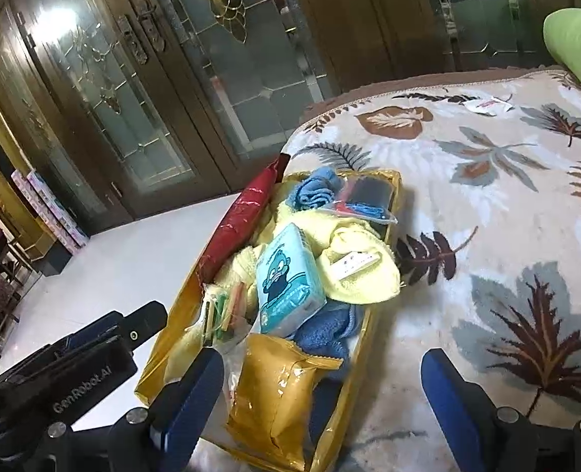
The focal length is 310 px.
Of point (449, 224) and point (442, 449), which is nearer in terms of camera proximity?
point (442, 449)

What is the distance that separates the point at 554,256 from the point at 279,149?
1209 millimetres

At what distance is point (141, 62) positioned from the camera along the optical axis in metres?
1.133

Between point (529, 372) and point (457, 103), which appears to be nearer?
point (529, 372)

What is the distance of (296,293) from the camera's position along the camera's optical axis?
19.7 cm

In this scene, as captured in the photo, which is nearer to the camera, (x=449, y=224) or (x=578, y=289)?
(x=578, y=289)

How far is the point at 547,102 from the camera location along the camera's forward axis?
0.384 m

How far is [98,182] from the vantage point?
1773 mm

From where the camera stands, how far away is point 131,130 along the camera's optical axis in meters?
1.429

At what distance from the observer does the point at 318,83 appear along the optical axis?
1065 mm

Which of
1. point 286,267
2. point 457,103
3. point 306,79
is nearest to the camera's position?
point 286,267

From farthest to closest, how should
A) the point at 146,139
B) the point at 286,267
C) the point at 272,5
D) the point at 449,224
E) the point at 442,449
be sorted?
the point at 146,139 → the point at 272,5 → the point at 449,224 → the point at 286,267 → the point at 442,449

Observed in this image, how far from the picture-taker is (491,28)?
2.346 feet

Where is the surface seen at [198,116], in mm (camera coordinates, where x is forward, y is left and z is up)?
(1288, 419, 542)

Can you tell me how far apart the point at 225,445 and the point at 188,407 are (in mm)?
131

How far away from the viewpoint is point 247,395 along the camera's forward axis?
177 millimetres

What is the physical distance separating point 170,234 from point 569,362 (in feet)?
5.240

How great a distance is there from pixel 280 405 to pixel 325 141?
0.443 metres

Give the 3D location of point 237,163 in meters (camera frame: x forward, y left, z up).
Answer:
(1.418, 0.251, 0.342)

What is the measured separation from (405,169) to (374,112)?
0.698 ft

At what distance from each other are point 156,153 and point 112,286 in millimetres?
721

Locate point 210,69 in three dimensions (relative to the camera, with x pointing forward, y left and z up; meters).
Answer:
(1.124, 0.340, 0.687)

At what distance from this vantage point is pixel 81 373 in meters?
0.097
